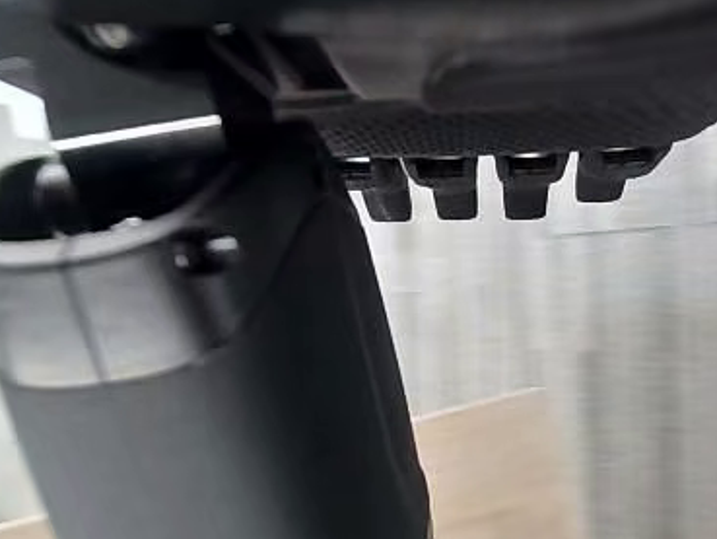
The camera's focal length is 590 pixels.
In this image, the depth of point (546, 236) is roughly 643 mm.
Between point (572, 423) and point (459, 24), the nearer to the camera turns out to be point (459, 24).
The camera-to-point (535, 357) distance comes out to 648 mm.
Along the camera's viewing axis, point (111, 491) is 58 mm out.
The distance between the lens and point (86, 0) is 53 mm.
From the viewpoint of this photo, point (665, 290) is 550 mm away.
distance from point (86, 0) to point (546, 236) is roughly 636 mm
